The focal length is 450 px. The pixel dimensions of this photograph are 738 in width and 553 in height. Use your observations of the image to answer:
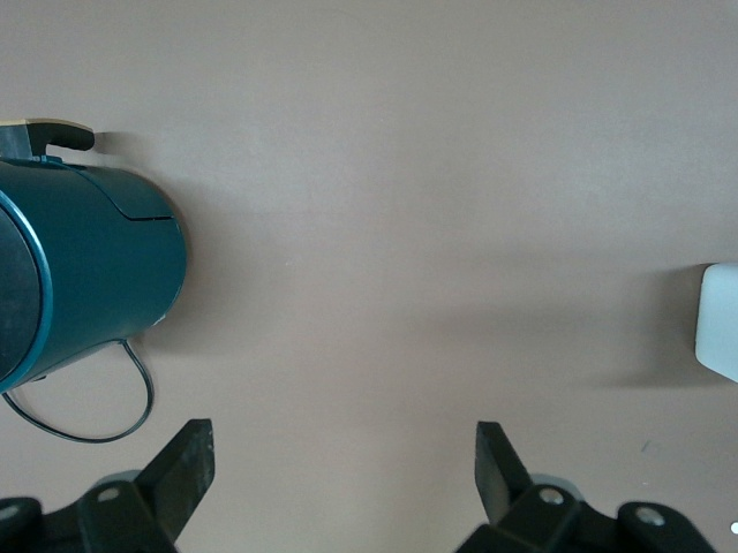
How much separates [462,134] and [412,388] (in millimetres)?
355

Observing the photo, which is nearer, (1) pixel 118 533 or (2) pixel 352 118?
(1) pixel 118 533

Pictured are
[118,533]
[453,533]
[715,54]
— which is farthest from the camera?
[453,533]

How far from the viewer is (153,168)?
23.70 inches

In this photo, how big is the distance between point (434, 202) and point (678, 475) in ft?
1.748

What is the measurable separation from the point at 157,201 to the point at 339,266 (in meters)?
0.253

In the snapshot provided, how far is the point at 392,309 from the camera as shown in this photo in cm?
62.0

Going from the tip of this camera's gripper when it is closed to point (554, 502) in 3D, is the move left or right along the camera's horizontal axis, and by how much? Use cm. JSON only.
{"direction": "right", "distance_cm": 5.2}

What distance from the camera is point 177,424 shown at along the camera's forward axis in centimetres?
66.4

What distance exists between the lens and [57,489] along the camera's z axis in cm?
69.1

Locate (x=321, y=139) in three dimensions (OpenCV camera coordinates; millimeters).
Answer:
(-68, -186, 588)

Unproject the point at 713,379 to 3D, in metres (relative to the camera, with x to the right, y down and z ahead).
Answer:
(0.476, 0.137, 0.619)

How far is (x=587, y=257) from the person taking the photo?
0.598 meters

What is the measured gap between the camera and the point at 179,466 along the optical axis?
12.4 centimetres

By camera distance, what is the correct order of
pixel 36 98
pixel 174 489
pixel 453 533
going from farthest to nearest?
pixel 453 533 → pixel 36 98 → pixel 174 489

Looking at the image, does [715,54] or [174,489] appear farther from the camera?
[715,54]

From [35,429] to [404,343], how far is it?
1.896ft

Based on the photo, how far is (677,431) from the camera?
0.633 metres

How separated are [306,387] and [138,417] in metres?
0.260

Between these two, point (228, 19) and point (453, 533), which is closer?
point (228, 19)

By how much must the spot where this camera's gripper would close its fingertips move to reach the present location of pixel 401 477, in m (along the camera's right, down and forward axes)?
(0.054, 0.228, 0.495)

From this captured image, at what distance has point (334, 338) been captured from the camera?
2.066 ft

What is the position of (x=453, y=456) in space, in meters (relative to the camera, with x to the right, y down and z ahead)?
(0.119, 0.257, 0.651)

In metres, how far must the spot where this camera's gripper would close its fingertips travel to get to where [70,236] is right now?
0.360

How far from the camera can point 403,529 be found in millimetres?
673

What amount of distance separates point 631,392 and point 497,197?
33.6 centimetres

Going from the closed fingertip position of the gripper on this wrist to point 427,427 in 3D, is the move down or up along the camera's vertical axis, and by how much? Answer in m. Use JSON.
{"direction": "down", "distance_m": 0.150}
